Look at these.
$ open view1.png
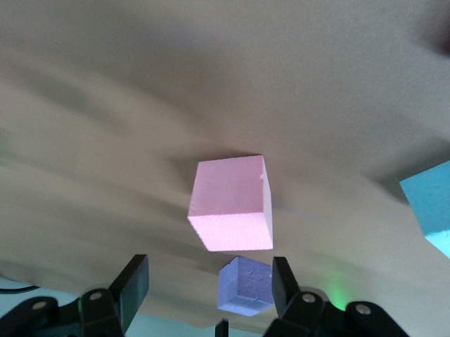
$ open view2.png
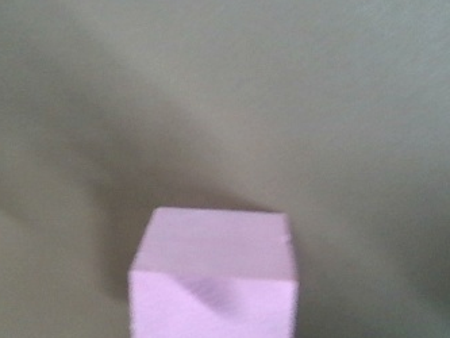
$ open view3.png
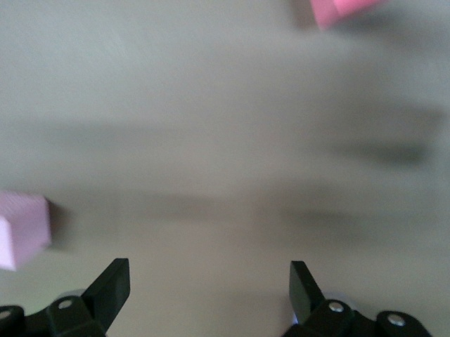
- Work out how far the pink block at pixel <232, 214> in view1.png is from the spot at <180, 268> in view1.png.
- In the real scene, the pink block at pixel <232, 214> in view1.png and the spot at <180, 268> in view1.png are separated by 286 mm, point to point.
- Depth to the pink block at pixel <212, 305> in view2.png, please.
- In camera coordinates, the pink block at pixel <212, 305> in view2.png has a depth of 189 mm.
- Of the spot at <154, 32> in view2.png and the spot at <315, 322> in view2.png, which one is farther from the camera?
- Between the spot at <315, 322> in view2.png and the spot at <154, 32> in view2.png, the one lying at greater depth is the spot at <315, 322> in view2.png.
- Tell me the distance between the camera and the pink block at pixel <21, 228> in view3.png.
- The camera's distance to the pink block at pixel <21, 228> in view3.png comes out to 306 mm.
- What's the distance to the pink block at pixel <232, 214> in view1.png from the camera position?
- The distance between the lens and the pink block at pixel <232, 214> in view1.png is 205 mm.
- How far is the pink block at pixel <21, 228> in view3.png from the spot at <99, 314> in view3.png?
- The real-world distance between the pink block at pixel <21, 228> in view3.png and the spot at <99, 314> in view3.png is approximately 260 mm.
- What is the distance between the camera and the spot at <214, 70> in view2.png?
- The camera sees the spot at <214, 70> in view2.png at a depth of 221 mm.
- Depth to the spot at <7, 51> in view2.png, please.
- The estimated depth of the spot at <7, 51> in view2.png from the camera is 222 mm.
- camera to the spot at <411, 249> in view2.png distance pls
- The camera's distance to the spot at <411, 249> in view2.png comes out to 245 mm.
